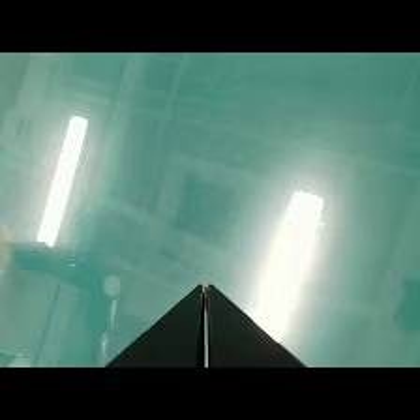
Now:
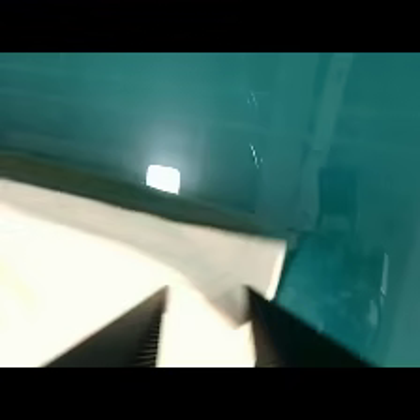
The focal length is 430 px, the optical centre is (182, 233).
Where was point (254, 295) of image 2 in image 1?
on the gripper
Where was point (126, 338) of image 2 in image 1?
on the gripper
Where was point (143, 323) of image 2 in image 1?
on the gripper
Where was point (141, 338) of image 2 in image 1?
on the gripper
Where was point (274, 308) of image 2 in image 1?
on the gripper
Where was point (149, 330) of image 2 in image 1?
on the gripper
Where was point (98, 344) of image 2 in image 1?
on the gripper
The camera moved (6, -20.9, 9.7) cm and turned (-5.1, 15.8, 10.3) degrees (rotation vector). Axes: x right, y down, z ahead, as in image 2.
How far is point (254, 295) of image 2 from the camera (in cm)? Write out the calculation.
Match in image 1: it moves with the camera, so can't triangulate
Depth by eye ≈ 15.2 cm
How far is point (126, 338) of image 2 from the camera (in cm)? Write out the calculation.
Match in image 1: it moves with the camera, so can't triangulate
Depth by eye ≈ 11.9 cm
